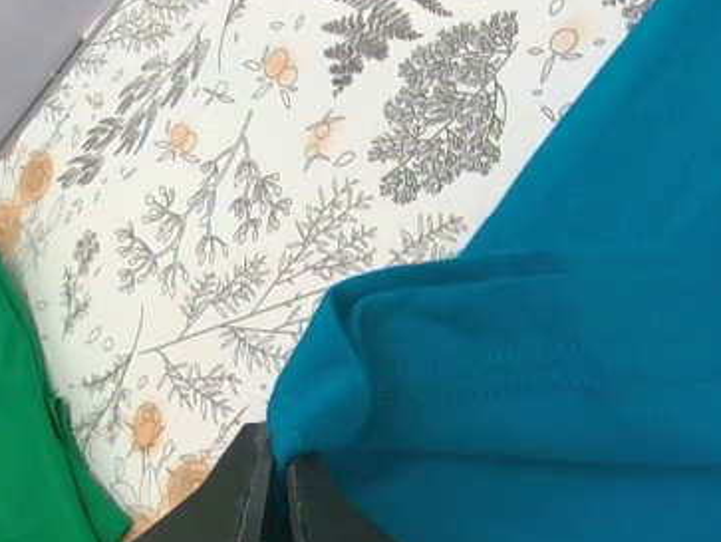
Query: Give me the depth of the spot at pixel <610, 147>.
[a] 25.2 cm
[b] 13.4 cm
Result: [a] 25.2 cm
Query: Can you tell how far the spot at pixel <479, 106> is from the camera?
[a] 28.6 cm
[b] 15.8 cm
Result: [a] 28.6 cm
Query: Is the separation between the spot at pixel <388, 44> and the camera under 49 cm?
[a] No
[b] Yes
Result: [b] Yes
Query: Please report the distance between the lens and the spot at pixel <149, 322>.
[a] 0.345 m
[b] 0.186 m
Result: [a] 0.345 m
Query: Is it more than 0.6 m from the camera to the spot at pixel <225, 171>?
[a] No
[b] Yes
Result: [a] No
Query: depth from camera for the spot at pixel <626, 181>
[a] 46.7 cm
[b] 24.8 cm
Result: [b] 24.8 cm
